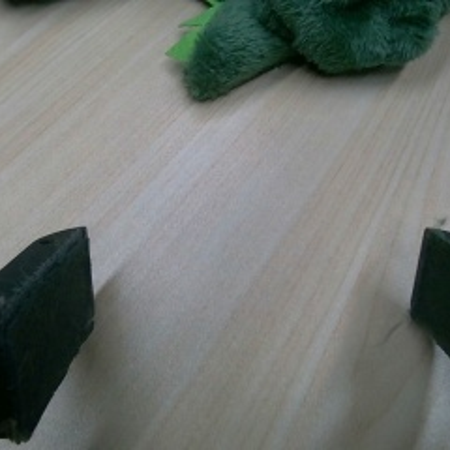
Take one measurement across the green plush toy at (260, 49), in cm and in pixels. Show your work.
Real size ≈ 8.6 cm
Edges: (171, 49), (426, 49)
Size in pixels = 426 - 171 = 255 px
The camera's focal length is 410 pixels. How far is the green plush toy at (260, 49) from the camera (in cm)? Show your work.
Distance from the camera = focal length · real size / size in pixels = 410 · 8.6 / 255 = 13.8 cm
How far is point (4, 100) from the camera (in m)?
0.137
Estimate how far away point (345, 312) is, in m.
0.103
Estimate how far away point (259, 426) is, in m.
0.091
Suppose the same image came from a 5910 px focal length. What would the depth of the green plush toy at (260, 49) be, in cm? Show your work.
Distance from the camera = focal length · real size / size in pixels = 5910 · 8.6 / 255 = 199.3 cm
